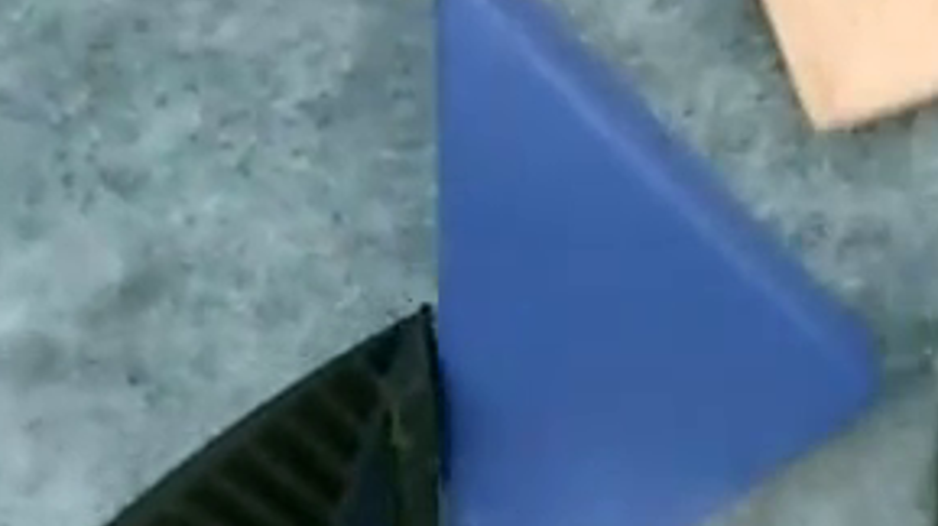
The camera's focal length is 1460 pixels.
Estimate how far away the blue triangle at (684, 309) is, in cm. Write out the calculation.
Real span ≈ 3.3 cm
Edges: (436, 313), (848, 307)
Span in pixels = √((848 − 436)² + (313 − 307)²) = 412 px
Distance from the camera = focal length × real span ÷ span in pixels = 1460 × 3.3 ÷ 412 = 11.7 cm
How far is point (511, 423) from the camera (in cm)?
11.9
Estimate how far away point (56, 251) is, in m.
0.12
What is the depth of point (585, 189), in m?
0.11
